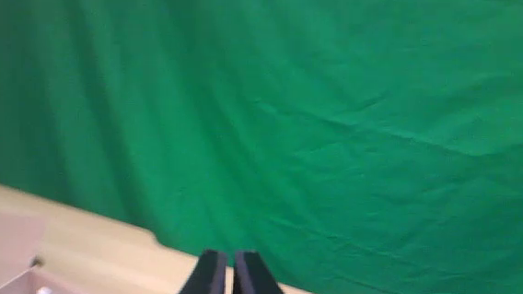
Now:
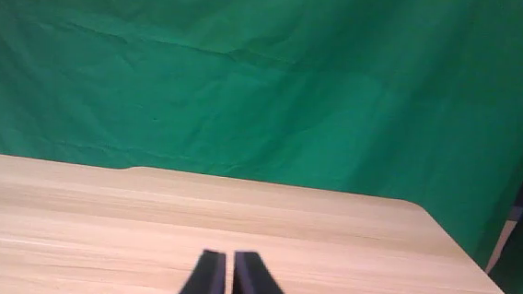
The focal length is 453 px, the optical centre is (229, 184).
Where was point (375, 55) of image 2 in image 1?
out of view
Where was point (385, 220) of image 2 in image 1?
out of view
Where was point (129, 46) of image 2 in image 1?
[356, 135]
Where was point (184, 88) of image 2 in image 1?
[412, 186]
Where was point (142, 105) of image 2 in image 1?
[358, 196]
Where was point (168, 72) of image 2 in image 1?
[396, 166]
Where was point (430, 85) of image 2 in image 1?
out of view
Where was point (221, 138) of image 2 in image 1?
[447, 244]
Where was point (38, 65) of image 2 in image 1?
[257, 144]
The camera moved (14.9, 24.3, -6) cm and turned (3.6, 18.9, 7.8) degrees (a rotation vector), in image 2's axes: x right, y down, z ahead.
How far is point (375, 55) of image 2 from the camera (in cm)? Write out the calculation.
In image 1: out of view, so can't triangulate
Estimated depth: about 96.4 cm
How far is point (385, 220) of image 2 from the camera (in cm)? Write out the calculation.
In image 1: out of view, so can't triangulate
Estimated depth: about 75.3 cm
